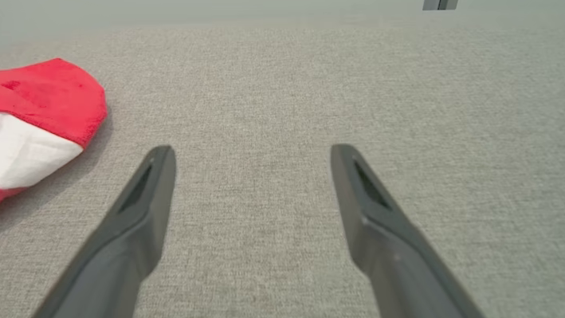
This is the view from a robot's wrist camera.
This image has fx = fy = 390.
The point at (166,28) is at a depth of 0.396 meters.
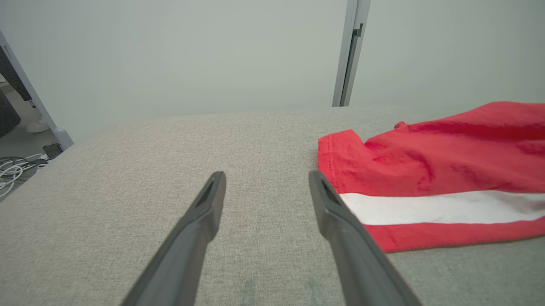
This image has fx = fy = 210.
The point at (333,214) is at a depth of 0.078 meters.
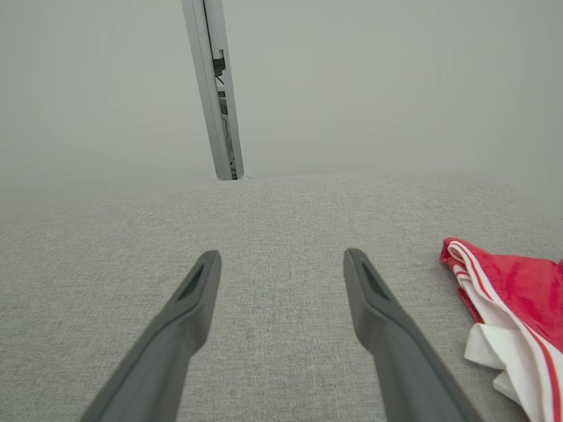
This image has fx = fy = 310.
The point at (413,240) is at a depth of 0.279 meters.
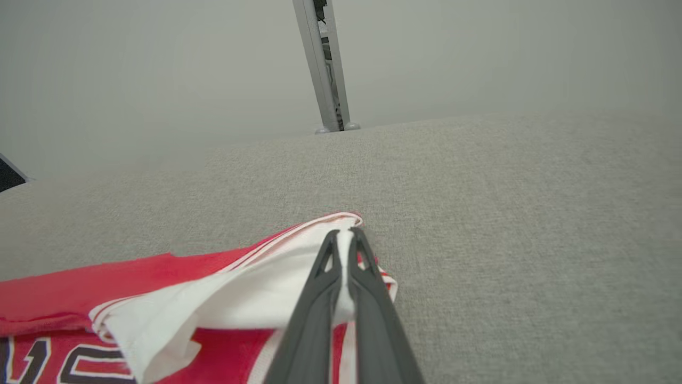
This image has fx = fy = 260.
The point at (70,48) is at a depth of 0.529 meters.
